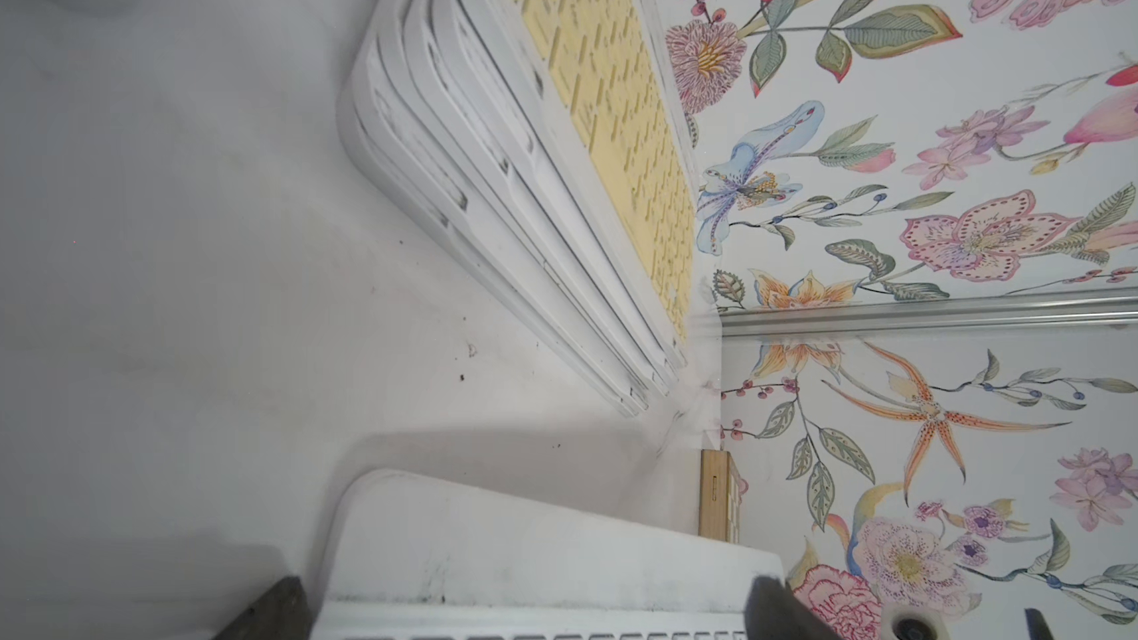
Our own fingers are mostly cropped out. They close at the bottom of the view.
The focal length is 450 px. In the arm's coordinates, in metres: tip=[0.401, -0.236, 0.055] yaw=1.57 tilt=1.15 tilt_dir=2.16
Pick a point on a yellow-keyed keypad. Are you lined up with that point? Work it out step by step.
Yellow-keyed keypad: at (573, 1)
Where the gripper would land if lowered vertically: (421, 576)
Offset right in the picture ≈ 0.042 m
Offset up in the picture ≈ 0.161 m
Picture right, in the arm's axes = (cos(yaw), sin(yaw)) = (cos(1.57), sin(1.57)) = (0.001, 1.000)
Picture up, in the arm's axes = (-sin(yaw), cos(yaw)) = (-1.000, 0.001)
Move = offset right * picture right + offset up * picture up = 0.042 * (0.001, 1.000) + 0.161 * (-1.000, 0.001) = (-0.161, 0.042) m
New position = tip + move = (0.401, -0.236) + (-0.161, 0.042) = (0.240, -0.194) m
Length of the move = sqrt((-0.161)^2 + 0.042^2) = 0.166 m
Lined up (within 0.02 m)? 0.166 >= 0.02, so no
